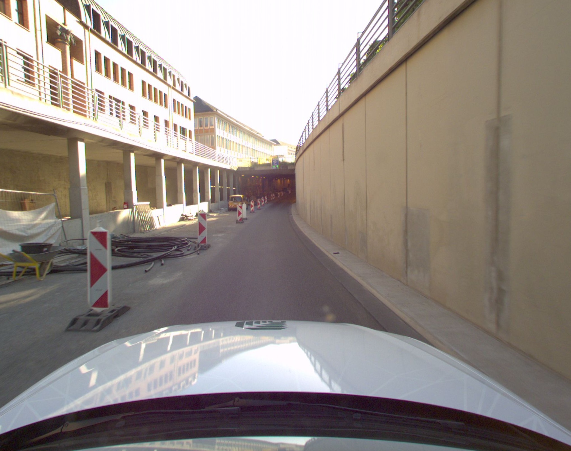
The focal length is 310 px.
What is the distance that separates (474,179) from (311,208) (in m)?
13.7

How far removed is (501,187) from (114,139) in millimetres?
12914

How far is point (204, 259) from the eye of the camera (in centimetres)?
832

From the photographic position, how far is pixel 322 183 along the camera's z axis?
1280cm

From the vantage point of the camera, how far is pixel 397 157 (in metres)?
5.60

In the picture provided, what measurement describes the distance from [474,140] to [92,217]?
39.2 ft

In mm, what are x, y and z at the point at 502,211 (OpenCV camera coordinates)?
(2126, -153, 3321)

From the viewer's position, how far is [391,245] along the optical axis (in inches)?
239

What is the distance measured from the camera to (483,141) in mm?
3494

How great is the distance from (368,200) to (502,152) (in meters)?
4.01

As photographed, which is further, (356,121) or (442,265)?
(356,121)

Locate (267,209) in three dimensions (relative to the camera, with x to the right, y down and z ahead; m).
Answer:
(-2.25, -1.90, 36.04)

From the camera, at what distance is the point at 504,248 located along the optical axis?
332 centimetres

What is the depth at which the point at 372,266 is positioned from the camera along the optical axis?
22.9ft

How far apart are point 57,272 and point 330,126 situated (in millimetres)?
9008

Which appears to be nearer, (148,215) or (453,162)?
(453,162)

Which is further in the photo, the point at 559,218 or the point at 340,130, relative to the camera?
the point at 340,130

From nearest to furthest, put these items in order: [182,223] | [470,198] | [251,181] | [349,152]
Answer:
1. [470,198]
2. [349,152]
3. [182,223]
4. [251,181]

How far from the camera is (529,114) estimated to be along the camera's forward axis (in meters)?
2.90

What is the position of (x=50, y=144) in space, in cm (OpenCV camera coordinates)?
(-972, -330, 1177)

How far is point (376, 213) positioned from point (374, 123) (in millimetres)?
1882

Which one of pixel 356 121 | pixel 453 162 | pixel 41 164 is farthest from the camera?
pixel 41 164

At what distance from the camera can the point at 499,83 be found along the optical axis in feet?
10.5
